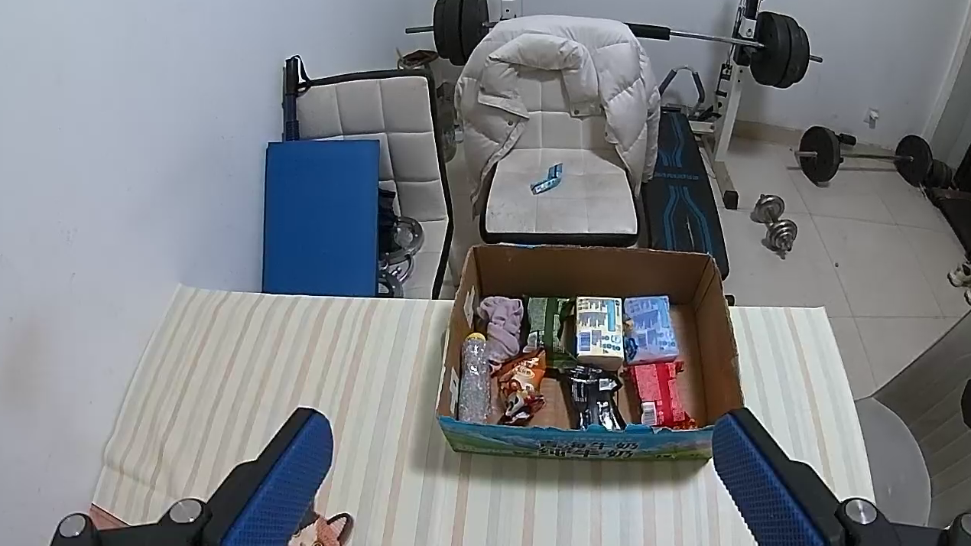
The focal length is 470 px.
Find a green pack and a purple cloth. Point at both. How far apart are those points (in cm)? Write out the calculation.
Green pack: at (546, 326), depth ≈ 60.2 cm
Purple cloth: at (504, 322), depth ≈ 61.6 cm
Offset in the image plane ≈ 5.4 cm
Depth offset = 61.6 − 60.2 = 1.4 cm
Total distance = √(offset in the image plane² + depth offset²) = √(5.4² + 1.4²) = 5.6 cm
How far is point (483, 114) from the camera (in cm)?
137.2
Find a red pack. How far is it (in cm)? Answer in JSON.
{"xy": [657, 394], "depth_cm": 54.9}
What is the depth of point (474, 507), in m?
0.508
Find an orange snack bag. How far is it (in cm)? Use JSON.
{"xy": [521, 379], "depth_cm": 55.8}
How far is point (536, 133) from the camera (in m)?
1.426
